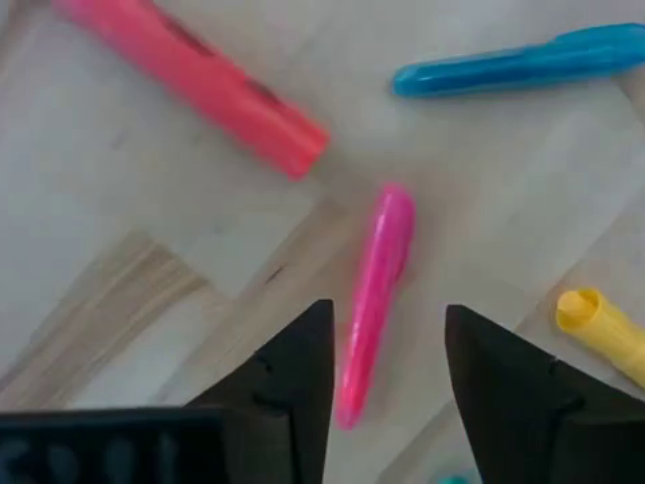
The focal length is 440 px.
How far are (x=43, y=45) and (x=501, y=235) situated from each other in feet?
0.496

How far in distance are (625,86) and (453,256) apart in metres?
0.079

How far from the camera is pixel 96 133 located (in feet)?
0.442

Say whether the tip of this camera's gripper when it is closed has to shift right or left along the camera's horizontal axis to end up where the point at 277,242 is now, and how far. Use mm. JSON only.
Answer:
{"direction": "left", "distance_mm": 33}

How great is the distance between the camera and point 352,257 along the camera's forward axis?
0.145m

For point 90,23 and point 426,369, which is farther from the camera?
point 426,369

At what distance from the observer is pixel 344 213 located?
142mm

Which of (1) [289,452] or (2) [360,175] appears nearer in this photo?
(1) [289,452]

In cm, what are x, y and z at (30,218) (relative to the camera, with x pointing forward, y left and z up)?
(13.9, 8.9, 0.7)

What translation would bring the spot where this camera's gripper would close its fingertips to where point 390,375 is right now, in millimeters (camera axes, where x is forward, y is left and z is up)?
(45, -6, -28)

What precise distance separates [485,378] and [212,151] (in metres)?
0.102

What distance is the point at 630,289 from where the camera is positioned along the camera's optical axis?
150 mm

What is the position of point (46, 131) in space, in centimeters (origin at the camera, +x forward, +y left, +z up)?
(13.4, 8.1, 3.3)

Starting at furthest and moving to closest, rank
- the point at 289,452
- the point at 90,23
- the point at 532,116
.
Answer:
the point at 532,116
the point at 90,23
the point at 289,452

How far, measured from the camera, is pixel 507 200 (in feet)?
0.467

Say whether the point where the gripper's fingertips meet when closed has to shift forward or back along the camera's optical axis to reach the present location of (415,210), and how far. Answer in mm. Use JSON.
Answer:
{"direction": "forward", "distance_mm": 34}

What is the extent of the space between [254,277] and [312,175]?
38mm

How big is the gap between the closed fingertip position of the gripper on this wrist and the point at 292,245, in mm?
49

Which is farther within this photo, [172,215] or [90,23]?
[172,215]

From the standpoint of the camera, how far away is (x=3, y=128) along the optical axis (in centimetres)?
13.4

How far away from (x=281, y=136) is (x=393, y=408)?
0.103m

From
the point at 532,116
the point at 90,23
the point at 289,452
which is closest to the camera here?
the point at 289,452

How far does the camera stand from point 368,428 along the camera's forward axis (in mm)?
157

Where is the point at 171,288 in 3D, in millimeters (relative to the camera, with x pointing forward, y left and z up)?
(145, 49, -15)

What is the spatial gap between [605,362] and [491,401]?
11.0cm

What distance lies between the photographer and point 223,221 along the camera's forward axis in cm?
14.1

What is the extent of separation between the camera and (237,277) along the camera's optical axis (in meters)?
0.145
